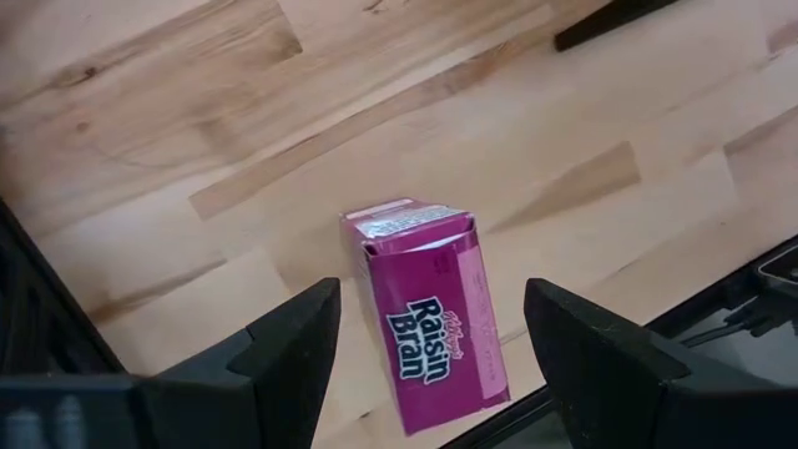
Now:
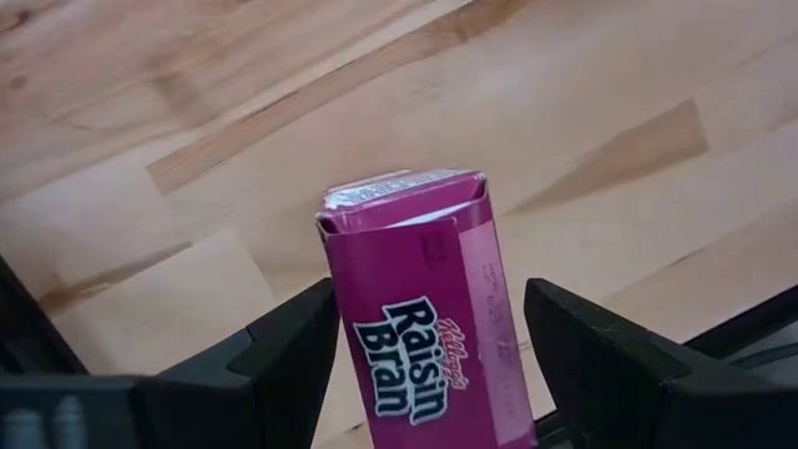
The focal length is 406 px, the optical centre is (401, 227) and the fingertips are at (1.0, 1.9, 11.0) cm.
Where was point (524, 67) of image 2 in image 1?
[500, 115]
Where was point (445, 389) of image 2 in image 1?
[448, 359]
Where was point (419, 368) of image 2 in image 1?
[431, 345]
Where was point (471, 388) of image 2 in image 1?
[465, 358]
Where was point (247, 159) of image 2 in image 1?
[275, 189]
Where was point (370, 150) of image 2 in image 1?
[378, 180]
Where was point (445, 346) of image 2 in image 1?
[448, 329]
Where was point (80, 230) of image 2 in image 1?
[128, 251]
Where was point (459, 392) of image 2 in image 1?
[457, 361]
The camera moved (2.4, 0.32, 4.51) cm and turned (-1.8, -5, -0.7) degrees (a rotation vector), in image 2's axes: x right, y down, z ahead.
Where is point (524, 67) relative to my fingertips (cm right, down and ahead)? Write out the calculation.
Match in image 1: (500, 115)
Lens distortion: small
Corrected for the turn = (500, 115) rotated by (1.8, 5, 0.7) degrees = (541, 100)
Parallax in y = 100 - 67 = 33 px
Pixels from centre = 100 - 227 = -127 px
Depth = (focal length * move down - pixels from centre * move ahead) / parallax = (406 * 0.32 - (-127) * 4.51) / 33 = (129.92 - (-572.77)) / 33 = 702.69 / 33 = 21.3 cm
Right of the camera = (x - centre x) * depth / focal length = (524 - 401) * 21.3 / 406 = 6.5 cm
Down from the camera = (y - centre y) * depth / focal length = (67 - 227) * 21.3 / 406 = -8.4 cm
From the fingertips = (right, down, depth) - fingertips = (6.5, -8.4, 21.3) - (1.0, 1.9, 11.0) = (5.5, -10.3, 10.3) cm
Between the fingers? no
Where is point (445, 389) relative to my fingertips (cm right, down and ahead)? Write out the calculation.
Match in image 1: (448, 359)
Lens distortion: small
Corrected for the turn = (448, 359) rotated by (1.8, 5, 0.7) degrees = (482, 348)
Parallax in y = 348 - 389 = -41 px
Pixels from centre = 348 - 227 = 121 px
Depth = (focal length * move down - pixels from centre * move ahead) / parallax = (406 * 0.32 - 121 * 4.51) / (-41) = (129.92 - 545.71) / (-41) = -415.79 / (-41) = 10.1 cm
Right of the camera = (x - centre x) * depth / focal length = (445 - 401) * 10.1 / 406 = 1.1 cm
Down from the camera = (y - centre y) * depth / focal length = (389 - 227) * 10.1 / 406 = 4.0 cm
From the fingertips = (right, down, depth) - fingertips = (1.1, 4.0, 10.1) - (1.0, 1.9, 11.0) = (0.1, 2.1, -0.9) cm
Between the fingers? maybe
